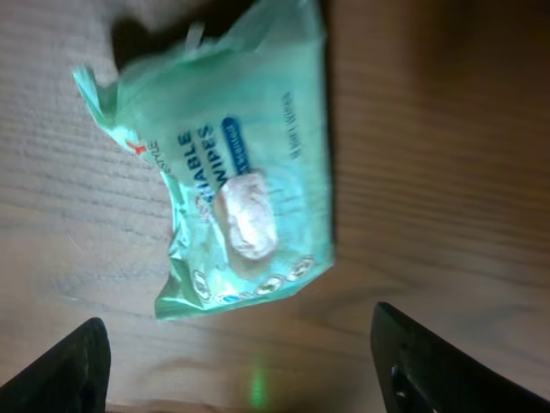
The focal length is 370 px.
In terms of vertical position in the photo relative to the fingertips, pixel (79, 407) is further down.
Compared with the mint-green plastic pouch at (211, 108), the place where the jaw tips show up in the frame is lower.
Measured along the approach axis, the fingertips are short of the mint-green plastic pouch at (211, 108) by 1.6 in.
